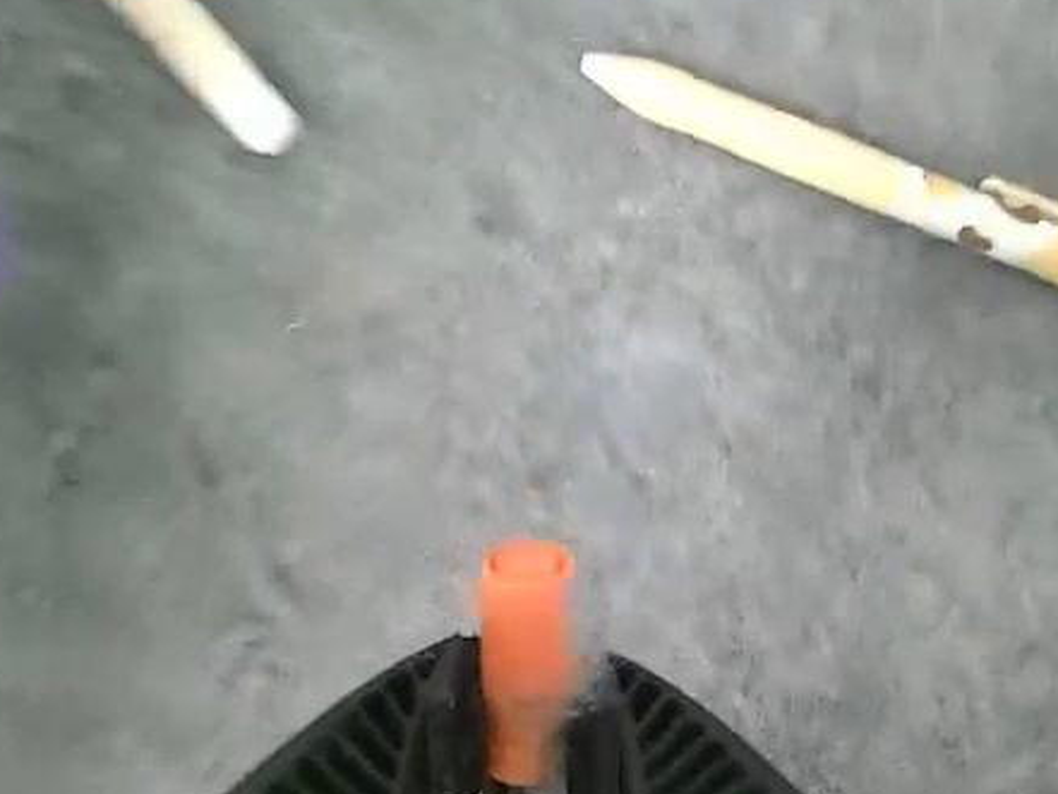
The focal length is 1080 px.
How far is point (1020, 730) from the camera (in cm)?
25.9
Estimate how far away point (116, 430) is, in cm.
23.7
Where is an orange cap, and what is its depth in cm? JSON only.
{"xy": [529, 622], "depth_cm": 12.0}
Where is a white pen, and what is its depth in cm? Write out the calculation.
Location: (171, 27)
Endpoints: (151, 47), (199, 3)
Span in the image = sqrt((199 - 151)^2 + (47 - 3)^2) = 65 px
Real span ≈ 1.3 cm
Depth = focal length * real span / span in the image = 1080 * 1.3 / 65 = 21.6 cm
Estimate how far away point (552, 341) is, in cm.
23.5
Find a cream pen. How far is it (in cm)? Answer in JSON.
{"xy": [893, 178], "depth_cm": 22.3}
